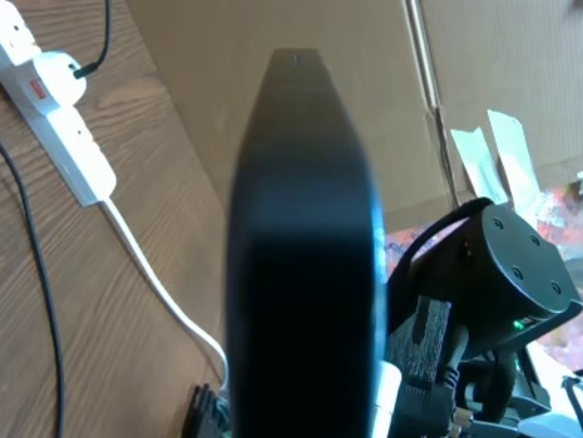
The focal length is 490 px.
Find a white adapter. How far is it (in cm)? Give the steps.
Pixel: (45, 90)
Edge pixels: (21, 114), (75, 79)
Size in the image = sqrt((75 - 21)^2 + (114 - 79)^2) = 64 px
Actual size: about 6.3 cm
Distance = focal length * actual size / size in the image = 490 * 6.3 / 64 = 48.2 cm
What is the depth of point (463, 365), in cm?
26.9
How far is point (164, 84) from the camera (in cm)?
83.8
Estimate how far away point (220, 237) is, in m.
0.900
